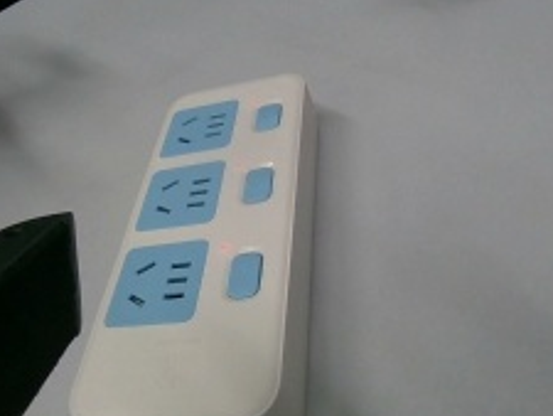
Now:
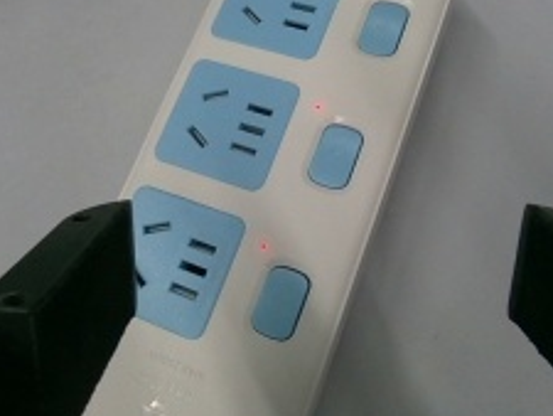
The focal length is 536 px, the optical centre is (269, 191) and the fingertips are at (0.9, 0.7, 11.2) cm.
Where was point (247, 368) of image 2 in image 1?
[231, 322]
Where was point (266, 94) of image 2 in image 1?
[204, 172]
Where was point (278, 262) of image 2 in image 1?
[236, 253]
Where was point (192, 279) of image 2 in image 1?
[178, 286]
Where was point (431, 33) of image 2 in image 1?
[298, 108]
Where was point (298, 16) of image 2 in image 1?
[213, 129]
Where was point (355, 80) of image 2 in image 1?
[258, 145]
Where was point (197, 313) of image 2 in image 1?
[187, 305]
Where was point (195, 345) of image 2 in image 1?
[189, 324]
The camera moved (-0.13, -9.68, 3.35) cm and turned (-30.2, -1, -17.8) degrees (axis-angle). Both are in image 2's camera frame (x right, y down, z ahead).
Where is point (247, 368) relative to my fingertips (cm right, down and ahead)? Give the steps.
In image 1: (231, 322)
Lens distortion: small
Without the rotation = (231, 322) rotated by (30.2, 1, 17.8) degrees = (246, 20)
Parallax in y = 20 - 368 = -348 px
Pixels from centre = 20 - 191 = -171 px
Depth = (focal length · move down - pixels from centre · move ahead) / parallax = (536 · (-9.68) - (-171) · 3.35) / (-348) = (-5188.48 - (-572.85)) / (-348) = -4615.63 / (-348) = 13.3 cm
Right of the camera = (x - centre x) · depth / focal length = (247 - 269) · 13.3 / 536 = -0.5 cm
Down from the camera = (y - centre y) · depth / focal length = (368 - 191) · 13.3 / 536 = 4.4 cm
Offset = (right, down, depth) - fingertips = (-0.5, 4.4, 13.3) - (0.9, 0.7, 11.2) = (-1.4, 3.7, 2.1) cm
Is that point where the fingertips would close? no
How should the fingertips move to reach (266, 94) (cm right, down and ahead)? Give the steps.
In image 1: (204, 172)
Lens distortion: small
Without the rotation = (204, 172) rotated by (30.2, 1, 17.8) degrees = (263, -164)
Parallax in y = -164 - 94 = -258 px
Pixels from centre = -164 - 191 = -355 px
Depth = (focal length · move down - pixels from centre · move ahead) / parallax = (536 · (-9.68) - (-355) · 3.35) / (-258) = (-5188.48 - (-1189.25)) / (-258) = -3999.23 / (-258) = 15.5 cm
Right of the camera = (x - centre x) · depth / focal length = (266 - 269) · 15.5 / 536 = -0.1 cm
Down from the camera = (y - centre y) · depth / focal length = (94 - 191) · 15.5 / 536 = -2.8 cm
Offset = (right, down, depth) - fingertips = (-0.1, -2.8, 15.5) - (0.9, 0.7, 11.2) = (-1.0, -3.5, 4.3) cm
Is that point where the fingertips would close? no
